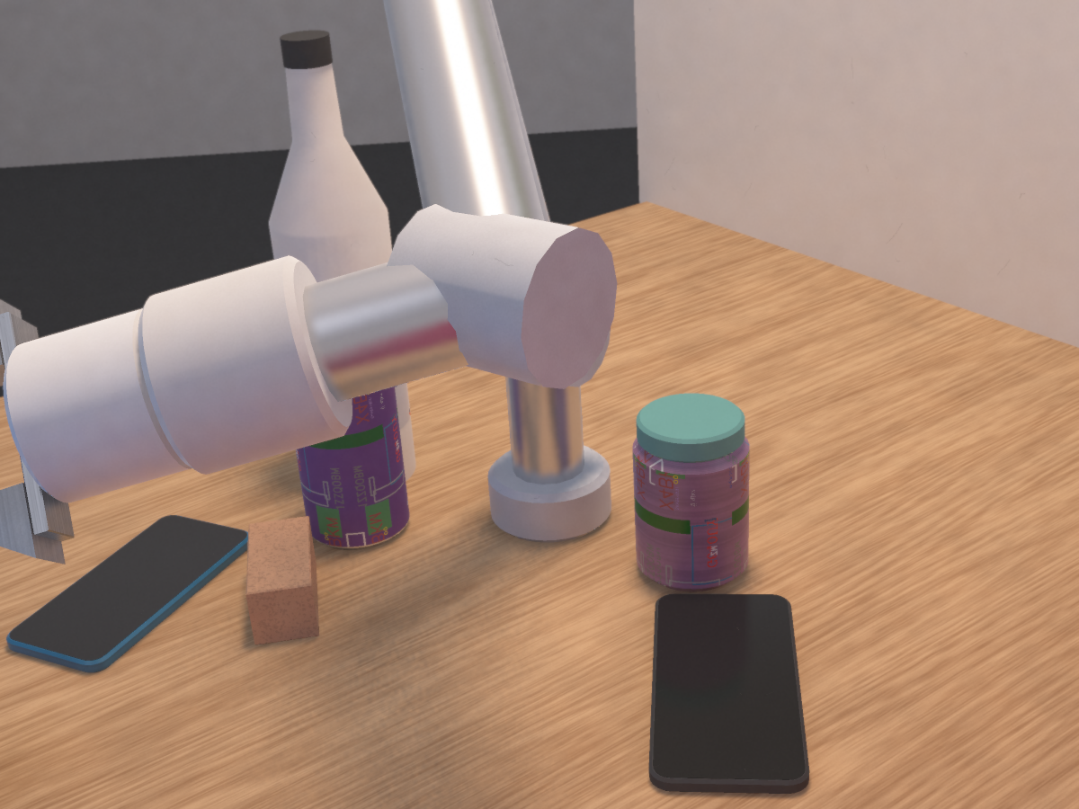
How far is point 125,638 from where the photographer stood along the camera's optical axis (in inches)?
31.66

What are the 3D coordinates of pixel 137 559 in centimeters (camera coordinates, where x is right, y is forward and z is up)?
(-25.2, 88.0, -9.7)

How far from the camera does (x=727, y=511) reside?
801 mm

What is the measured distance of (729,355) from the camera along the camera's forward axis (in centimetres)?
111.9

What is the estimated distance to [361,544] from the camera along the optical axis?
2.901ft

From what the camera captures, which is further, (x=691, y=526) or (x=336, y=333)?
(x=691, y=526)

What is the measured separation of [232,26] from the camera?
154.26 inches

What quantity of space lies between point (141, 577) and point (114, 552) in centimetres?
5.5

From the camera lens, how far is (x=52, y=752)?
2.395ft

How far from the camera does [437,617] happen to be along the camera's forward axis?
0.819 meters

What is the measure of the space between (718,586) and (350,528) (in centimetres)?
23.2

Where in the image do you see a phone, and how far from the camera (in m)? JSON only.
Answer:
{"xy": [129, 593], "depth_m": 0.846}

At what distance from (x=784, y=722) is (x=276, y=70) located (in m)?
3.558

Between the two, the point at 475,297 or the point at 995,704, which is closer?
the point at 475,297

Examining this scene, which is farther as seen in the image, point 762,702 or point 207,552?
point 207,552

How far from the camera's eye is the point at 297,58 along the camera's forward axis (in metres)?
0.843

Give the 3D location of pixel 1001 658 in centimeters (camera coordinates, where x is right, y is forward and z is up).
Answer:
(24.7, 75.3, -13.6)

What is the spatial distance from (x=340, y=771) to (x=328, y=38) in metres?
0.431
